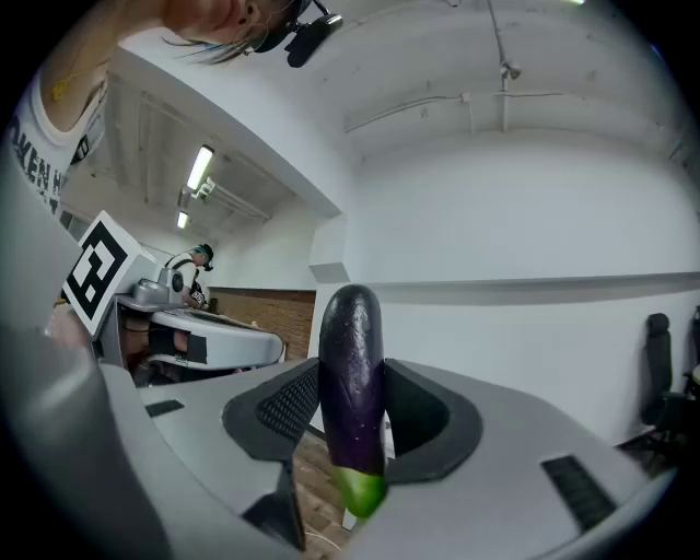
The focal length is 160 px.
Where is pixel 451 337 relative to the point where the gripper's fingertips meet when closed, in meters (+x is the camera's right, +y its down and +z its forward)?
(0.743, 0.399, 1.005)

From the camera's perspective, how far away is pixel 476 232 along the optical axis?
1064 millimetres

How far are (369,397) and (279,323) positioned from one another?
2.499 metres

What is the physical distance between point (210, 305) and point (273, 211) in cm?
394.0

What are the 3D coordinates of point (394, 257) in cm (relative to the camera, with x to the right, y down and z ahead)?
(33.9, -17.4, 136.7)

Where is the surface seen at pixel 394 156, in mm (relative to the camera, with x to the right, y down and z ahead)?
(480, -1457, 1694)

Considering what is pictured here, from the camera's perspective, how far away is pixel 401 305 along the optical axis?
1389 mm

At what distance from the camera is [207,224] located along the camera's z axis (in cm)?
392.8

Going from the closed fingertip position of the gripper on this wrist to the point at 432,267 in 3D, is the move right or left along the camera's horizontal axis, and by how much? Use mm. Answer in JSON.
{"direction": "right", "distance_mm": 601}

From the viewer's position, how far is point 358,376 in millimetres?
93

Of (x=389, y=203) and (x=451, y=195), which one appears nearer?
(x=451, y=195)

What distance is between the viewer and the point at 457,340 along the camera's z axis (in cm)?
107.8

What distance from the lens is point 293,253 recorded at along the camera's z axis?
2256 mm

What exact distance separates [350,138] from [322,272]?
67.41 inches

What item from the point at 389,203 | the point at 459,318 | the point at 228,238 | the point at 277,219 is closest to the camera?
the point at 459,318

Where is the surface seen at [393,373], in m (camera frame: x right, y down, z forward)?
(0.024, 0.058, 0.091)

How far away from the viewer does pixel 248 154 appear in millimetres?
968

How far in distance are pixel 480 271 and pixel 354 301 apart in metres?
1.247

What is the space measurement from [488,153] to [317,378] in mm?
2108

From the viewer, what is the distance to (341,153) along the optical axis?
1604mm

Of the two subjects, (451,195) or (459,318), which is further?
(451,195)

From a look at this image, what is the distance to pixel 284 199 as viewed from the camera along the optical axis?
2.957 metres

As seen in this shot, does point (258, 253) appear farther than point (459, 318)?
Yes

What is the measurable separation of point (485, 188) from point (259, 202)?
149.69 inches

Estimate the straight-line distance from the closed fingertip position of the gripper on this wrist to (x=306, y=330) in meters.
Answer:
2.012

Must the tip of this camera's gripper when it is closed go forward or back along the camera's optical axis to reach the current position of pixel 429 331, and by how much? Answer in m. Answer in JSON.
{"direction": "forward", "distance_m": 1.103}

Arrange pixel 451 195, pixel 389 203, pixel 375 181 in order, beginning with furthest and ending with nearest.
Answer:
pixel 375 181, pixel 389 203, pixel 451 195
